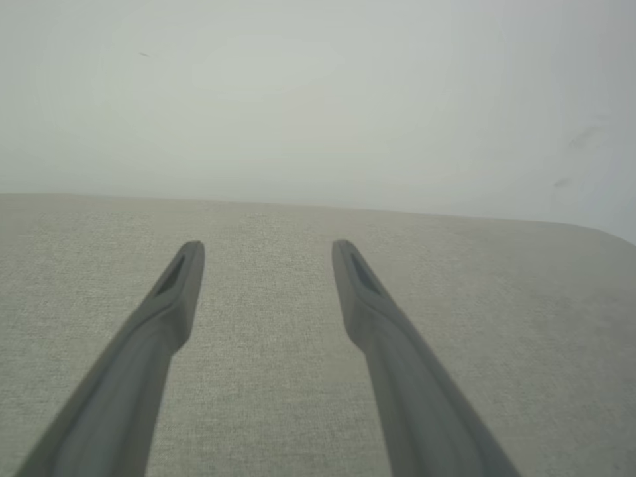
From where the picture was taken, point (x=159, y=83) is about 48.0 cm away.
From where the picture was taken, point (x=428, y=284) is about 34.2 cm away.
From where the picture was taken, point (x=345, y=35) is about 50.5 cm away.
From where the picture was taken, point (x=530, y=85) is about 61.9 cm away.
